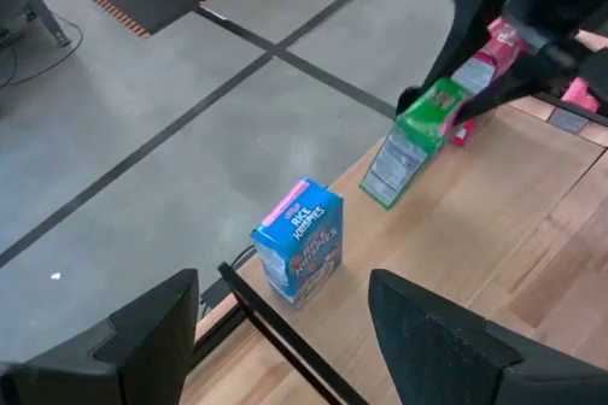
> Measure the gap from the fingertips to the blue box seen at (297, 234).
20.0 cm.
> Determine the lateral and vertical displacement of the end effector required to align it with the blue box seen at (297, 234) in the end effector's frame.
Right 2.4 cm and down 6.0 cm.
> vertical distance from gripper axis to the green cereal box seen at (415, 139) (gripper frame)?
Up 0.9 cm.
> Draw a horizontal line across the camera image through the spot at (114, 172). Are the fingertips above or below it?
Below.
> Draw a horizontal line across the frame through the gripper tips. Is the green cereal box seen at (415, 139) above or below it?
Above.
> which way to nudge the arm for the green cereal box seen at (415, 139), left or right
Right.
